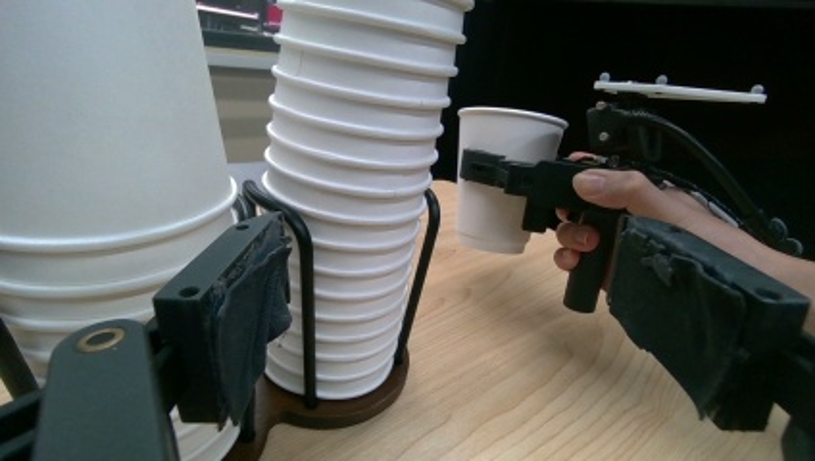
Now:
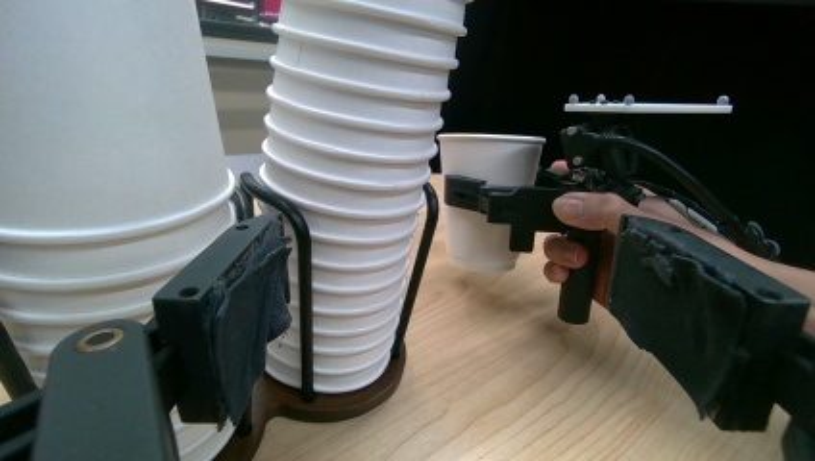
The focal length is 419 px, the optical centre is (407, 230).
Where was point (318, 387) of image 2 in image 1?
[320, 393]
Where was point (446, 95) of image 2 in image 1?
[447, 101]
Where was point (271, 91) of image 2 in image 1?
[273, 100]
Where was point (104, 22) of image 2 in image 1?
[109, 34]
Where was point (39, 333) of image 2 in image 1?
[44, 339]
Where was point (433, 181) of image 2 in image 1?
[434, 187]
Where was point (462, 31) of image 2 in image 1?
[461, 39]
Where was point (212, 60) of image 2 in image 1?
[216, 69]
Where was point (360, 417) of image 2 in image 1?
[364, 423]
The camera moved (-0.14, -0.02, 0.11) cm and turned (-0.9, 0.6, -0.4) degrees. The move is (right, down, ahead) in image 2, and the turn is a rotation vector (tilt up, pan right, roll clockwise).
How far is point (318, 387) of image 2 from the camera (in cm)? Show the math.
Match in image 1: (320, 393)
Lens distortion: small
Without the rotation = (320, 393) rotated by (0.9, -0.6, 0.4) degrees = (315, 385)
Shift in x = 315 - 318 = -3 px, too small to triangulate
Depth ~ 23.6 cm
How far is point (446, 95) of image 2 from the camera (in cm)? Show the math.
Match in image 1: (447, 101)
Lens distortion: small
Without the rotation = (447, 101) rotated by (0.9, -0.6, 0.4) degrees = (444, 94)
Shift in x = 444 - 446 = -2 px, too small to triangulate
Depth ~ 19.6 cm
